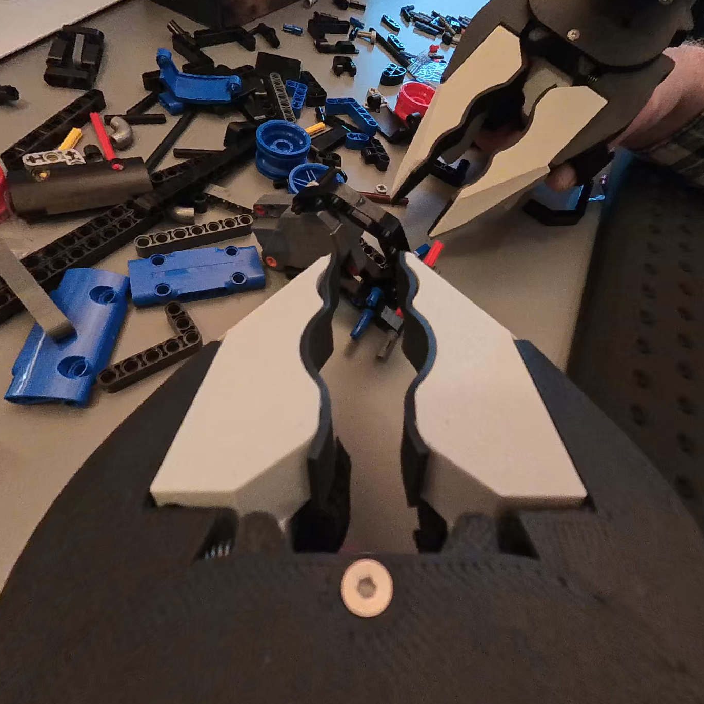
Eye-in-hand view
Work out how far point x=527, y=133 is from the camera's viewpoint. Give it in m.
The depth is 0.185 m.
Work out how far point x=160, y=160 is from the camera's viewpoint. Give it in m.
The depth is 0.221 m.
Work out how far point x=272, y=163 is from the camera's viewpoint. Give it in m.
The depth is 0.226 m.
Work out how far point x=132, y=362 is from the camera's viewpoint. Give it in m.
The depth is 0.165 m.
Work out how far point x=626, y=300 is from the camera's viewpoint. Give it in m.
The depth is 0.223 m.
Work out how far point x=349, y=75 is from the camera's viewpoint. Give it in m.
The depth is 0.302 m.
